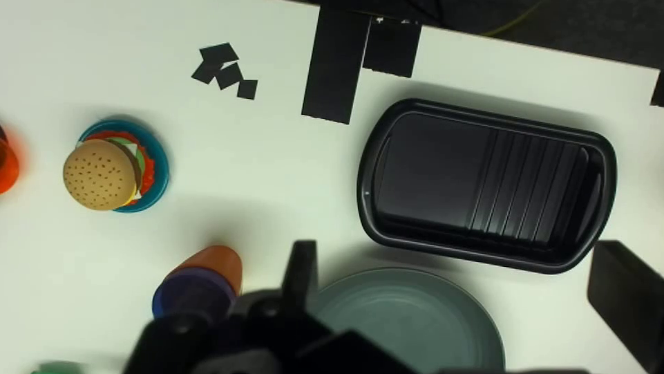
Question: For grasp planning, which is the physically smaller object: the toy burger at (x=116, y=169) or the black tray at (x=487, y=184)?
Answer: the toy burger

Question: Keeping the blue dish at (x=119, y=126) where it is, which way must the black tray at (x=487, y=184) be moved to reach it, right or left?
Answer: left

Question: Where is the blue dish at (x=119, y=126) vertically in the frame compared to the black tray at (x=487, y=184), up or down?
Answer: up

